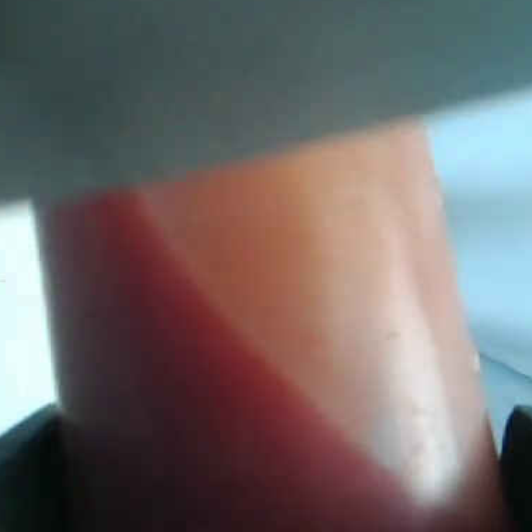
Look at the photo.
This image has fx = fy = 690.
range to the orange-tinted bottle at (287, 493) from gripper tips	3.8 cm
